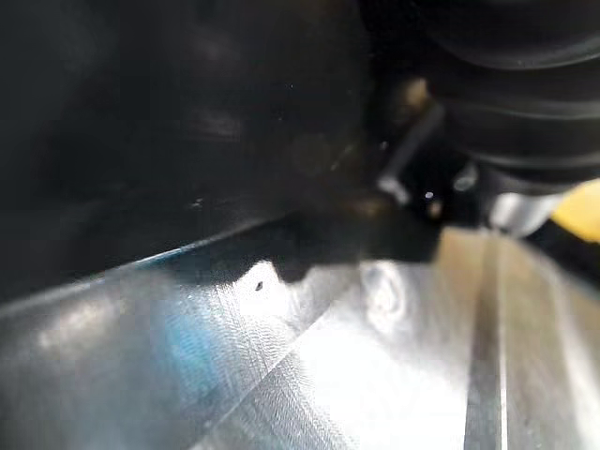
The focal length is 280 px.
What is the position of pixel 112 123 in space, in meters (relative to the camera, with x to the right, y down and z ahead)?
(-0.053, -0.030, 0.076)

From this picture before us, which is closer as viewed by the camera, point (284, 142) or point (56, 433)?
point (56, 433)

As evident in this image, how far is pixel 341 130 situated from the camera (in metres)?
0.07

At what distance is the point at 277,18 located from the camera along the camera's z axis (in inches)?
2.83

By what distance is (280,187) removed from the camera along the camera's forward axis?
2.50 inches

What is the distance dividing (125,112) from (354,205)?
0.07m

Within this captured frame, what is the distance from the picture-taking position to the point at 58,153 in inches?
1.60

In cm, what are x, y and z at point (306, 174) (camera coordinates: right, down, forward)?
(0.0, -1.5, 6.7)

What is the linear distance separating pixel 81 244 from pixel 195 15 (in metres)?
0.07

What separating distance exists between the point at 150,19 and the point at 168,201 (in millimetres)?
45

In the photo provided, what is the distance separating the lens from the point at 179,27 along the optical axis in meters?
0.07

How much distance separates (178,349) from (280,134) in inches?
1.97

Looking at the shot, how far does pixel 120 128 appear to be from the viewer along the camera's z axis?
7.7 cm

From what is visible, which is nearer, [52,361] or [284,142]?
[52,361]

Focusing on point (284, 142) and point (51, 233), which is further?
point (284, 142)

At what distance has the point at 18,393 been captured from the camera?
0.111ft

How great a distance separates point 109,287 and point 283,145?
0.150ft

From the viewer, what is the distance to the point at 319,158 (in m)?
0.07

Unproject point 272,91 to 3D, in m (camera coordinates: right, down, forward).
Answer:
(-0.009, -0.035, 0.068)

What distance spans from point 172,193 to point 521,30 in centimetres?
7.2

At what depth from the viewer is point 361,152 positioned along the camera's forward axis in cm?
7.5
